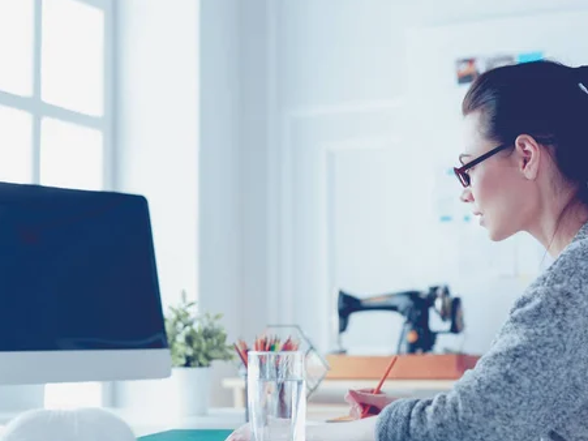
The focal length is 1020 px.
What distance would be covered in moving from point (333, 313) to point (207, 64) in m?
1.00

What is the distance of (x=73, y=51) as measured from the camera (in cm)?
349

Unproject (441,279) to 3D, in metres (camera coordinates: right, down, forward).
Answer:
(0.51, 0.20, 3.52)

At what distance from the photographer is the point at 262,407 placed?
1199 mm

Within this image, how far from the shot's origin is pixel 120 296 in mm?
1936

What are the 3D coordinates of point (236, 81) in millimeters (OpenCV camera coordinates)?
(-218, -528, 3898)

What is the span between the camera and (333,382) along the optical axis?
10.0 ft

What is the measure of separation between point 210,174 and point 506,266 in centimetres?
108

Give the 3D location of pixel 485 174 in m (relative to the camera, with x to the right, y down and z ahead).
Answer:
(0.27, -0.06, 1.44)

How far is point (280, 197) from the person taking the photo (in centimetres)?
380

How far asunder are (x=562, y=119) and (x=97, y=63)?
2.52 metres

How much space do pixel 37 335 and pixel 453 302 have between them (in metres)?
1.70

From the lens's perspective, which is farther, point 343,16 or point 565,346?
point 343,16

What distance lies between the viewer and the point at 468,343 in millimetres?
3454

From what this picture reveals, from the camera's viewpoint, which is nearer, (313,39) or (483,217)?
(483,217)

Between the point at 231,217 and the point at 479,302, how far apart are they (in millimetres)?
964

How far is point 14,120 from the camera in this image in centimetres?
313

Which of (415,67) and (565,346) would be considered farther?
(415,67)

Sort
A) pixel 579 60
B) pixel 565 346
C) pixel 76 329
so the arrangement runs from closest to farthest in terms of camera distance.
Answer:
pixel 565 346 < pixel 76 329 < pixel 579 60

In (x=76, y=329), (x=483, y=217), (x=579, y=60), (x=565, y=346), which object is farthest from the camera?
(x=579, y=60)

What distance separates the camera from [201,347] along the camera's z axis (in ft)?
7.79

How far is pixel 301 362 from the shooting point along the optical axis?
3.97 feet

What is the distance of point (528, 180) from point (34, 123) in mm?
2147
